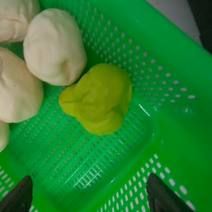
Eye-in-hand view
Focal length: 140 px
Question: Please say if the basket at column 211, row 112 is on the left or right of the tool. Reply in plain English.
Answer: The basket at column 211, row 112? right.

Question: Distance from the jaw tips to the basket at column 211, row 112 along the approach axis in millimetres? Reply in plain English.
Answer: 16 millimetres forward.

Question: Gripper-frame vertical error to the basket at column 211, row 112 in millimetres? Reply in plain English.
Answer: 44 millimetres up.

